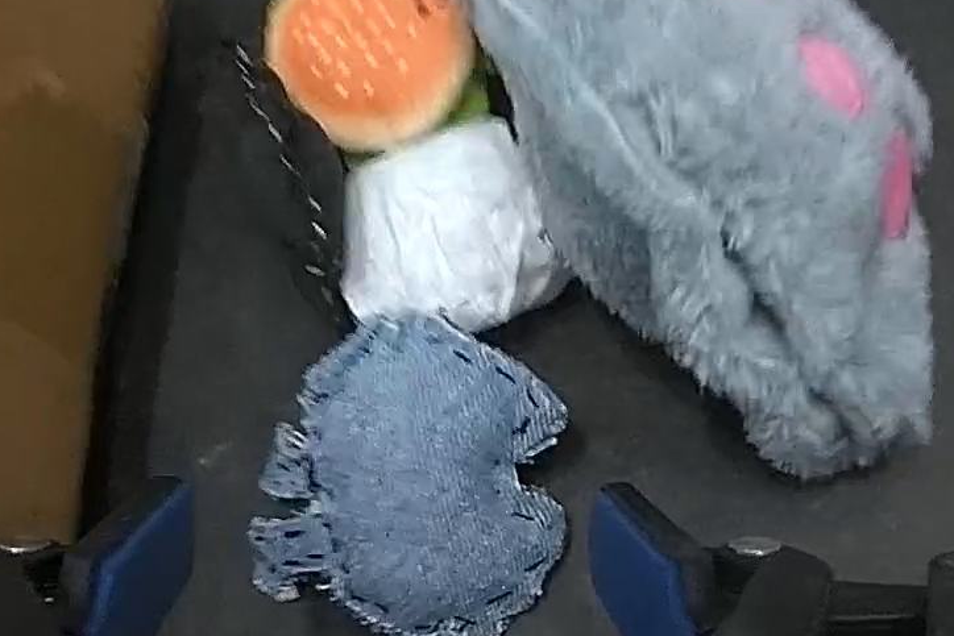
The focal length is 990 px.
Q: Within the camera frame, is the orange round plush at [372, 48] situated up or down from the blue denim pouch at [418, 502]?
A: up
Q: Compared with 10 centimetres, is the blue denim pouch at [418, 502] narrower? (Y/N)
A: Y
